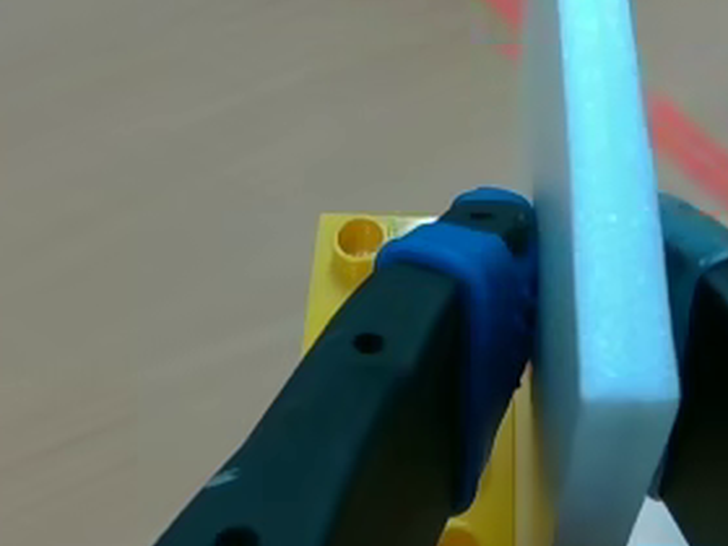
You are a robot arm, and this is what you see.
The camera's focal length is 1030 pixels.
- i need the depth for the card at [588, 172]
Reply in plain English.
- The camera sees the card at [588, 172] at a depth of 8.9 centimeters.
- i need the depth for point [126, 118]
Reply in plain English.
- The camera sees point [126, 118] at a depth of 39.5 centimeters.
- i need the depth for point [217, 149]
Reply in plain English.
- The camera sees point [217, 149] at a depth of 37.6 centimeters.
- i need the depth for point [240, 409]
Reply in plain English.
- The camera sees point [240, 409] at a depth of 30.1 centimeters.
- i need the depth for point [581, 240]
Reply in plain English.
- The camera sees point [581, 240] at a depth of 8.7 centimeters.
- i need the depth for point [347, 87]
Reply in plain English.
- The camera sees point [347, 87] at a depth of 38.7 centimeters.
